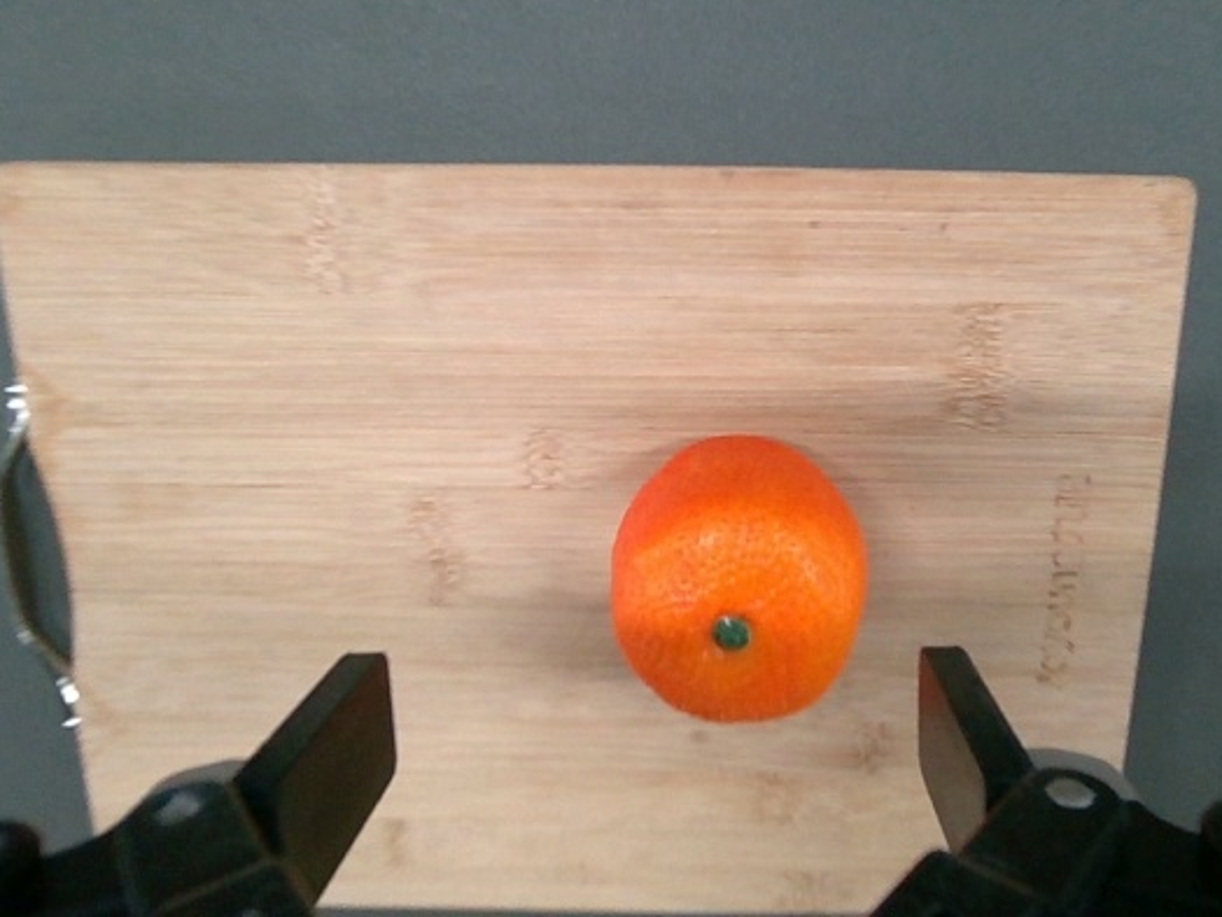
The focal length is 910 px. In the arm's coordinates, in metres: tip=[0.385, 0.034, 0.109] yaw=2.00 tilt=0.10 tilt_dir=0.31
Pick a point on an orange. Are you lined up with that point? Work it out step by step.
Orange: at (738, 561)
Going straight down, the gripper lands at: (673, 602)
Offset right in the image ~ 0.015 m
Offset up in the image ~ 0.009 m
Image right, in the arm's axes = (cos(yaw), sin(yaw)) = (cos(2.00), sin(2.00)) = (-0.416, 0.909)
Image up, in the arm's axes = (-sin(yaw), cos(yaw)) = (-0.909, -0.416)
Move = offset right * image right + offset up * image up = 0.015 * (-0.416, 0.909) + 0.009 * (-0.909, -0.416) = (-0.014, 0.010) m
Goal = tip + move = (0.385, 0.034) + (-0.014, 0.010) = (0.371, 0.044) m
Distance to move = sqrt((-0.014)**2 + 0.010**2) = 0.017 m
Lined up (within 0.02 m)? 0.017 < 0.02, so yes
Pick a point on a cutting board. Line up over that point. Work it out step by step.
Cutting board: at (353, 404)
Going straight down, the gripper lands at: (673, 602)
Offset right in the image ~ -0.095 m
Offset up in the image ~ 0.033 m
Image right, in the arm's axes = (cos(yaw), sin(yaw)) = (cos(2.00), sin(2.00)) = (-0.416, 0.909)
Image up, in the arm's axes = (-sin(yaw), cos(yaw)) = (-0.909, -0.416)
Move = offset right * image right + offset up * image up = -0.095 * (-0.416, 0.909) + 0.033 * (-0.909, -0.416) = (0.010, -0.100) m
Goal = tip + move = (0.385, 0.034) + (0.010, -0.100) = (0.395, -0.066) m
Distance to move = sqrt(0.010**2 + (-0.100)**2) = 0.100 m
Lined up already (within 0.02 m)? 0.100 >= 0.02, so no
